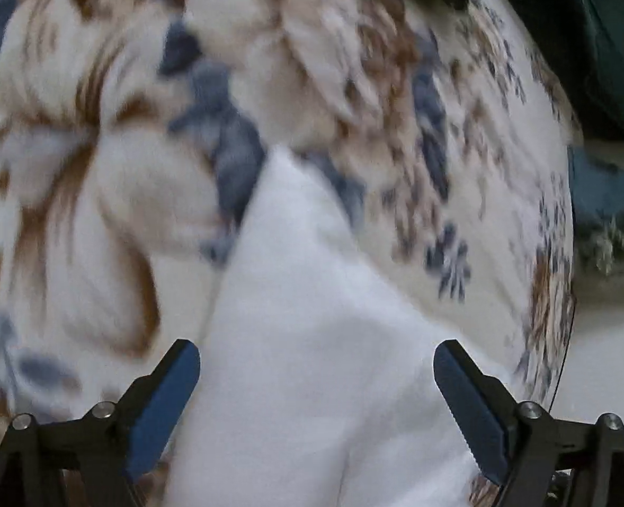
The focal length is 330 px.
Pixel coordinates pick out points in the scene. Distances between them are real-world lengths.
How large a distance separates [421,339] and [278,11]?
0.727 ft

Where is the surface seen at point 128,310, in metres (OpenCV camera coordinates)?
(-0.074, 0.023, 0.117)

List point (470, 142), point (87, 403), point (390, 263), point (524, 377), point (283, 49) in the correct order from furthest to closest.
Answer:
point (524, 377) > point (470, 142) > point (390, 263) > point (283, 49) > point (87, 403)

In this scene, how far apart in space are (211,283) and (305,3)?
173 millimetres

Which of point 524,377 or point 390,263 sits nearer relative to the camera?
point 390,263

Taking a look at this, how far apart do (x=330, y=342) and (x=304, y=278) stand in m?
0.037

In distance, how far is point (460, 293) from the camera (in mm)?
243

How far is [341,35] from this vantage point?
0.572 ft

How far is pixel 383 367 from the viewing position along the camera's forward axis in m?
0.183

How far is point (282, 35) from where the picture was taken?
152 millimetres

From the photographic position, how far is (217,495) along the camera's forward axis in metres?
0.130

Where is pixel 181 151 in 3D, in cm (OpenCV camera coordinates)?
(-5.6, -4.4, 12.9)

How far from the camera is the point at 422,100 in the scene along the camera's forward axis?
0.718 ft

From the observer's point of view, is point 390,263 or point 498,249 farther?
point 498,249

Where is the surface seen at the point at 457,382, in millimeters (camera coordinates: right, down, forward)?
(47, 42, 93)

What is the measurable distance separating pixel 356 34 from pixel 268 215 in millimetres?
142

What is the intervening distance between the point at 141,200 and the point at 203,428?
0.106 meters

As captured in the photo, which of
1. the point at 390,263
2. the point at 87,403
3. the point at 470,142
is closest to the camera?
the point at 87,403

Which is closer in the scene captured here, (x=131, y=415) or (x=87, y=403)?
(x=131, y=415)

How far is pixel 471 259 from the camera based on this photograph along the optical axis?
0.254 metres

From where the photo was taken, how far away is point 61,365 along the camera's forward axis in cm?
9.9

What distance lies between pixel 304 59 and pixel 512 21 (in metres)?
0.509

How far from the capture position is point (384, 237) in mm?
194
